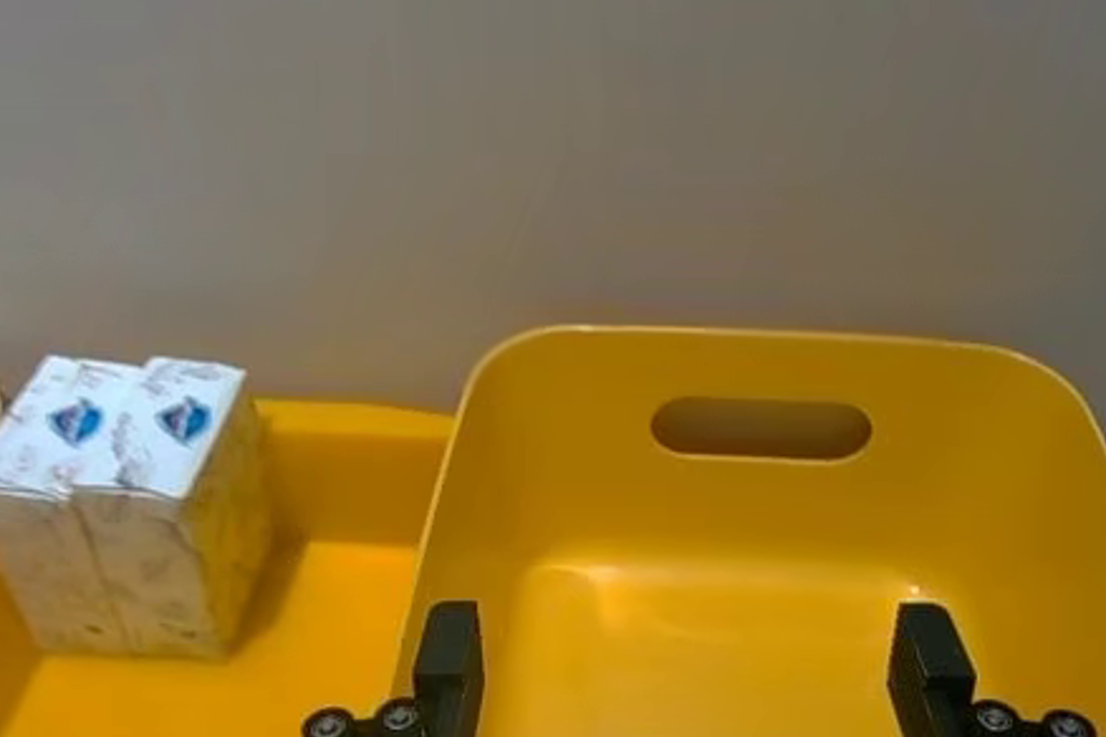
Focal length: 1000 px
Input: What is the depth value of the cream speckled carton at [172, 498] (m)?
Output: 0.305
